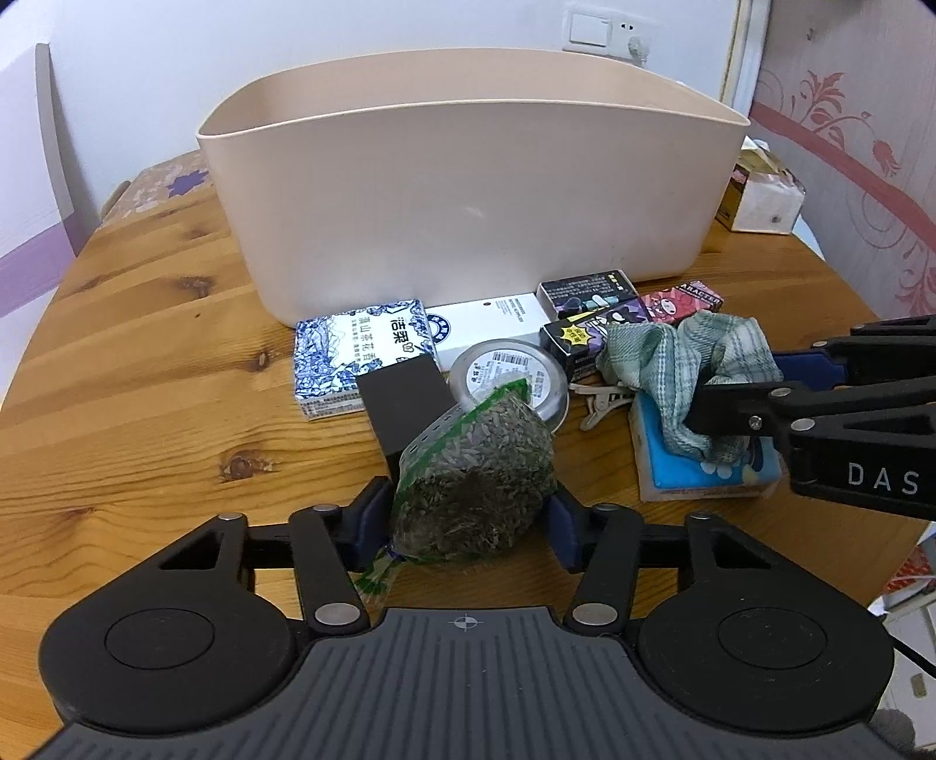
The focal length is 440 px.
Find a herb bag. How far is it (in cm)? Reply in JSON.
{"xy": [477, 480], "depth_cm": 12.4}
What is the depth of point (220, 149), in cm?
13.2
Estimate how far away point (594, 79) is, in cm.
29.7
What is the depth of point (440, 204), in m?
0.17
